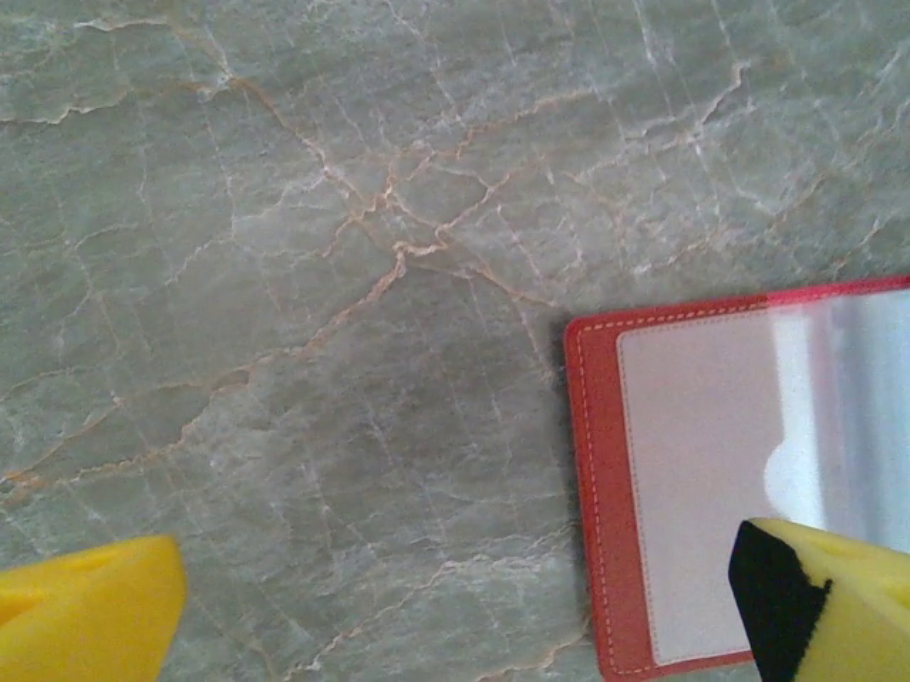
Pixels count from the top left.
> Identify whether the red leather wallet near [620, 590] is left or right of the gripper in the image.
right
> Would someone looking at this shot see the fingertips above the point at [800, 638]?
yes
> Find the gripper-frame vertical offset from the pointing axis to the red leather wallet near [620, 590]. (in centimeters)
down 6.3
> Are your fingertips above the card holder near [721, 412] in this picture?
no
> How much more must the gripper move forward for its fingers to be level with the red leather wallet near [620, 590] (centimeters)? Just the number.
4.6
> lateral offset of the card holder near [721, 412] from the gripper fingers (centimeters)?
right 7.6
